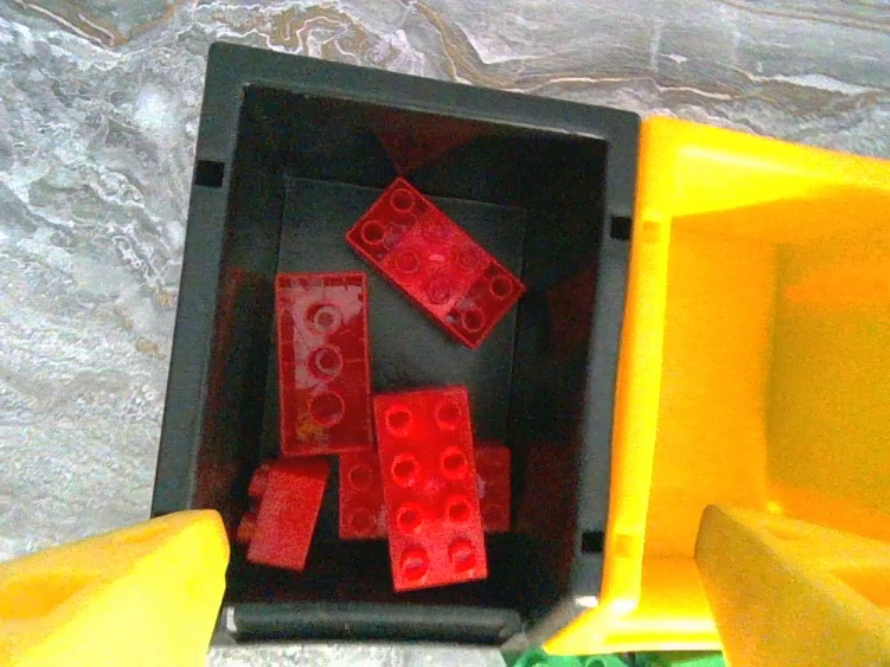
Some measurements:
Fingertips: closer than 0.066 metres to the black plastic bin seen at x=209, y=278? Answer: no
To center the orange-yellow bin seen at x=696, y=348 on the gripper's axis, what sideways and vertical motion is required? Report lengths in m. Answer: 0.105 metres right; 0.037 metres down
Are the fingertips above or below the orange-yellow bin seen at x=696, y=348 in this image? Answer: below
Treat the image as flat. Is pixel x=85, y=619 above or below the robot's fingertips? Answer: below
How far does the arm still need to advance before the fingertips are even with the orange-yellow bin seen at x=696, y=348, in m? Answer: 0.146 metres
